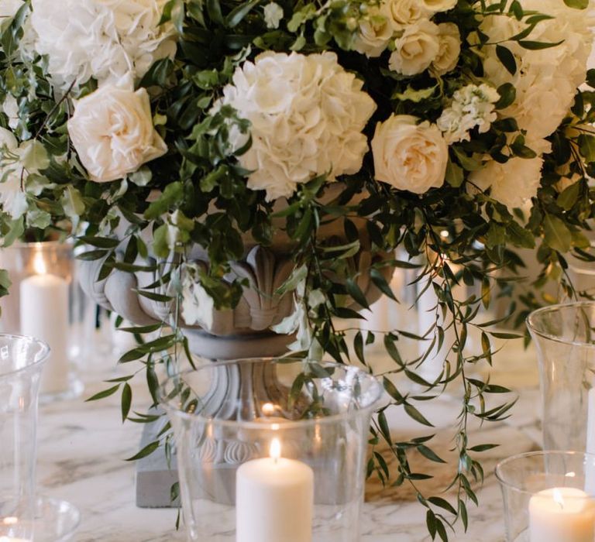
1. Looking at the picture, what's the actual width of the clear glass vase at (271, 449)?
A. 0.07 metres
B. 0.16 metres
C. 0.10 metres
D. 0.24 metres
B
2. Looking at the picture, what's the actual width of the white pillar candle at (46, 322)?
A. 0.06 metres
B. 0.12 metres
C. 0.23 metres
A
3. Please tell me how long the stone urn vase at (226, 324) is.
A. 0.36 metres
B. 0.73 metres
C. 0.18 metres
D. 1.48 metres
A
